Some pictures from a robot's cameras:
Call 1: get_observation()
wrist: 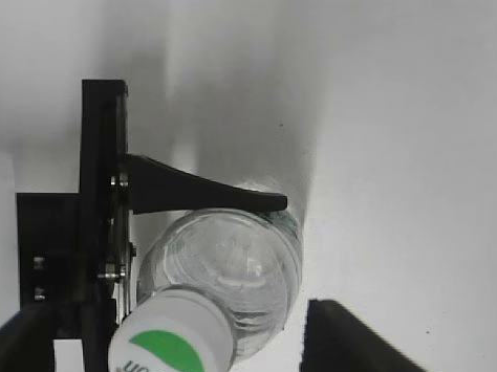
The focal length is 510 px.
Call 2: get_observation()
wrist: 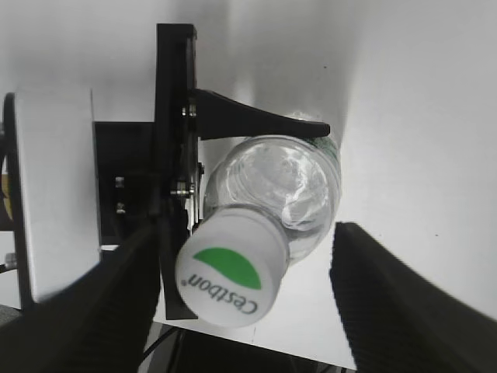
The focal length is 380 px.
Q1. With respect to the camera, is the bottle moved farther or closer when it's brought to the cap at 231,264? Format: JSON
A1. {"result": "closer"}

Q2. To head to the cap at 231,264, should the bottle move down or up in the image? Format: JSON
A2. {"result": "down"}

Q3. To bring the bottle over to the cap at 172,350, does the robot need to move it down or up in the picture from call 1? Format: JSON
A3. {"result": "down"}

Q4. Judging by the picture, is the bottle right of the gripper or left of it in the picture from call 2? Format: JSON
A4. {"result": "right"}

